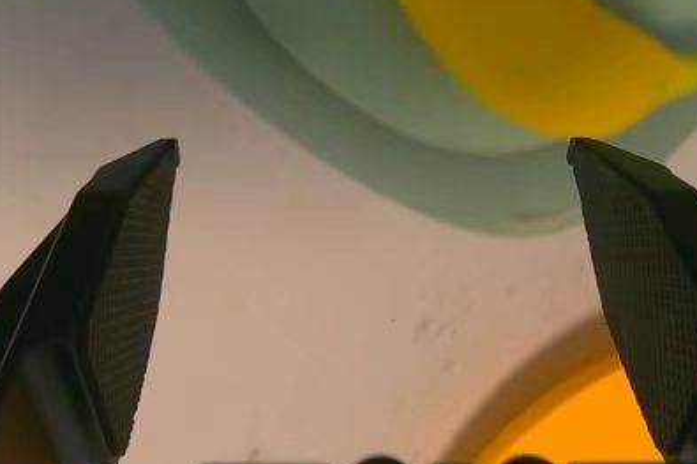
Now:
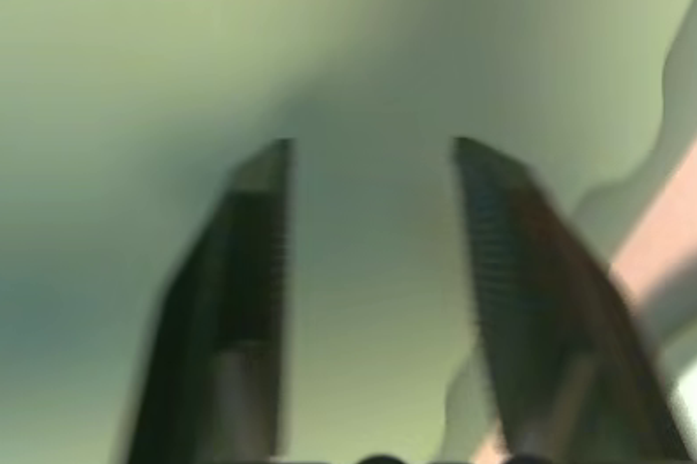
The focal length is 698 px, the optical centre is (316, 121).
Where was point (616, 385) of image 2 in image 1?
on the gripper
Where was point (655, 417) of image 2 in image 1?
on the gripper
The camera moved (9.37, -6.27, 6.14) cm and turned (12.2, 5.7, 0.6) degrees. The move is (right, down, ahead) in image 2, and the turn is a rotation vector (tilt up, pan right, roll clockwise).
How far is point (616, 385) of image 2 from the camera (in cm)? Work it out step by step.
Match in image 1: it moves with the camera, so can't triangulate
Depth ≈ 7.6 cm
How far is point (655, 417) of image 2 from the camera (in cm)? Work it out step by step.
Match in image 1: it moves with the camera, so can't triangulate
Depth ≈ 7.3 cm
